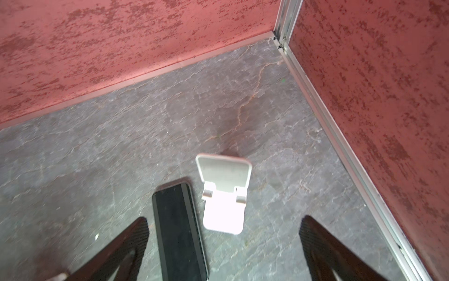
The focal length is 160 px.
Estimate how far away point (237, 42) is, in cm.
38.9
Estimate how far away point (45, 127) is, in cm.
35.5
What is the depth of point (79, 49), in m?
0.303
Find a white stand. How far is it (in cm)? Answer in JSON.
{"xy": [225, 172], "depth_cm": 19.4}
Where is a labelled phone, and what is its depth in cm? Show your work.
Pixel: (181, 253)
Endpoints: (157, 238), (198, 230)
Size in pixels = sqrt((198 - 157)^2 + (238 - 230)^2) = 42 px
Real size: about 6.8 cm
Distance = focal length * real size / size in pixels = 160 * 6.8 / 42 = 25.9 cm
